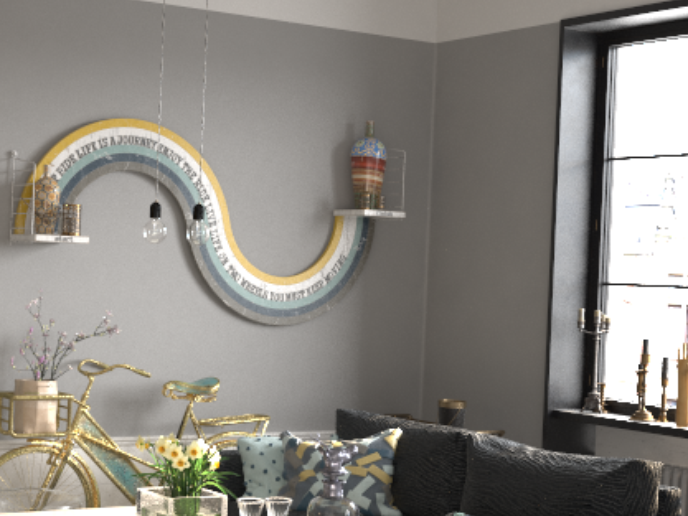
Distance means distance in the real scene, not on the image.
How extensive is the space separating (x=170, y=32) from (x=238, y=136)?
0.60 meters

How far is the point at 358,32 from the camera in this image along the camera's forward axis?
747 cm

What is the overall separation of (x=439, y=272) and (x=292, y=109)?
3.88 feet

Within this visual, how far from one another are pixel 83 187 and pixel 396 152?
182 cm

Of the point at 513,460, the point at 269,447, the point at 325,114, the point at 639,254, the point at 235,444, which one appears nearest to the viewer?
the point at 513,460

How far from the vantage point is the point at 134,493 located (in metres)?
6.53

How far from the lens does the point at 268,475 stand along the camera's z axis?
20.3ft

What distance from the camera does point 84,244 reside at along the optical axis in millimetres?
6586

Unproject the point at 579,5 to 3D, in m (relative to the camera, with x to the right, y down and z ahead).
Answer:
(1.09, -1.17, 6.92)

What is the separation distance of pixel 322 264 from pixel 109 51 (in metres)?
1.53

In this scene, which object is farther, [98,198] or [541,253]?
[541,253]

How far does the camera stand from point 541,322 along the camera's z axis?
7033 mm

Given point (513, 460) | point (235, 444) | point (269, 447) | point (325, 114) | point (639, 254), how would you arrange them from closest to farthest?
point (513, 460) < point (269, 447) < point (235, 444) < point (325, 114) < point (639, 254)

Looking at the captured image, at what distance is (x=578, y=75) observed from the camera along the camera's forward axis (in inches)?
276

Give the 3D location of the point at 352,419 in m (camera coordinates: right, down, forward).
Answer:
(0.03, 0.71, 6.42)

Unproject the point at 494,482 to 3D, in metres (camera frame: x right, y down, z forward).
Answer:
(0.56, 0.85, 5.54)

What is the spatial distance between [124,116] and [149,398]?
132 centimetres

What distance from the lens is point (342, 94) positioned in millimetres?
7411

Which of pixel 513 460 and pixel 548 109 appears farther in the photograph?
pixel 548 109

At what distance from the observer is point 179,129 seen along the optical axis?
6.86m

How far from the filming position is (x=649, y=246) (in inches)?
1881

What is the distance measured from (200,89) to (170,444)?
2598 mm
